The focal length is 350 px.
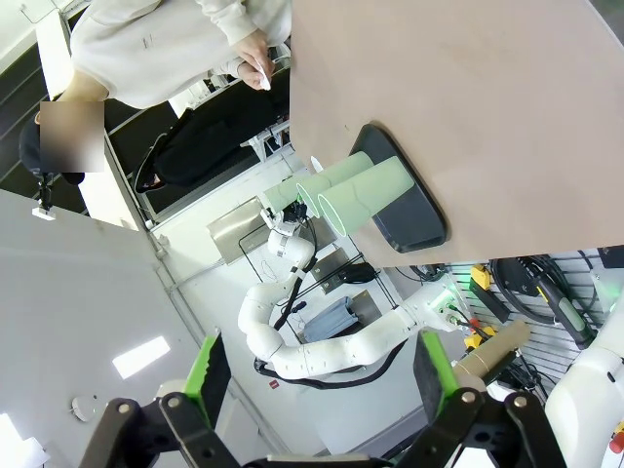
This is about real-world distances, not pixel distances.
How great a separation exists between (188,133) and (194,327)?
2.608 m

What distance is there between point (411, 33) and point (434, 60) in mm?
46

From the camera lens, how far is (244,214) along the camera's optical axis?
4612 mm

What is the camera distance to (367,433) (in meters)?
4.119

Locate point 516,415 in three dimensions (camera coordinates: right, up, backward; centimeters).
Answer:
(5.7, -4.9, -8.1)

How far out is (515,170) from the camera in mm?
357

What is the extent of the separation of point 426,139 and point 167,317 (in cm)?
366.4

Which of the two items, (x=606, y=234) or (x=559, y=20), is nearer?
(x=559, y=20)

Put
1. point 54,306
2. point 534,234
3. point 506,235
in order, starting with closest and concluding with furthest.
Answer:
point 534,234 → point 506,235 → point 54,306

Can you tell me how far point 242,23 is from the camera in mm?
681

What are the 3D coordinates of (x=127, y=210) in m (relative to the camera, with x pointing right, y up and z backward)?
(-2.115, 0.379, -3.590)

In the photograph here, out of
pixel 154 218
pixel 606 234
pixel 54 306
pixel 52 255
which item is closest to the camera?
pixel 606 234

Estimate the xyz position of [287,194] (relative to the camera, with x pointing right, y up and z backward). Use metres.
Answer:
(-0.093, 0.164, -1.169)

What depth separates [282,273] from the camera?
4481 mm

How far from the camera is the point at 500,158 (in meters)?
0.370

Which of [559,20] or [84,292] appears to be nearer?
[559,20]

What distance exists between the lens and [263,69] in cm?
76.7

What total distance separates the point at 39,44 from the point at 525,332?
5.206 metres

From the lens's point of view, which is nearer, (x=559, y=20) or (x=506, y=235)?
(x=559, y=20)

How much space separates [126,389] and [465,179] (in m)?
2.513

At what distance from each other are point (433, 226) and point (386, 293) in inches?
152.20

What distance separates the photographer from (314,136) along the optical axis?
39.72 inches

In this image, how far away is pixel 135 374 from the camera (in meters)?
2.320
